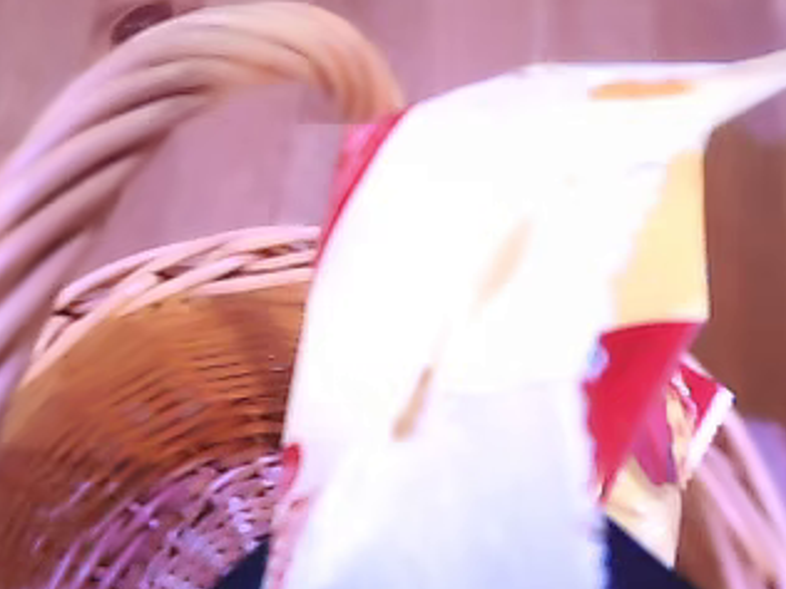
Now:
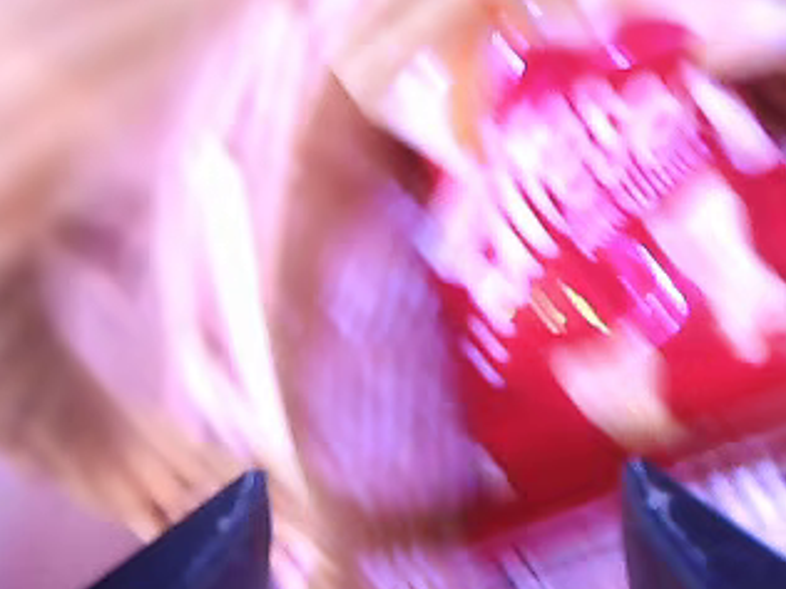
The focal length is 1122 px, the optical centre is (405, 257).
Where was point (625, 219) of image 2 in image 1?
out of view
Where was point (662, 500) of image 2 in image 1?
on the gripper
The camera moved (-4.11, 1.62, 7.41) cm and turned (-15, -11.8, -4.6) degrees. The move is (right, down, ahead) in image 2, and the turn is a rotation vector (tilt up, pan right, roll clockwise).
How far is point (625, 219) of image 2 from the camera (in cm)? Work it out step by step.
Match in image 1: out of view, so can't triangulate
Estimated depth ≈ 24.4 cm
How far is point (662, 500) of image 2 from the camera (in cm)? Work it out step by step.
Match in image 1: it moves with the camera, so can't triangulate
Estimated depth ≈ 11.8 cm
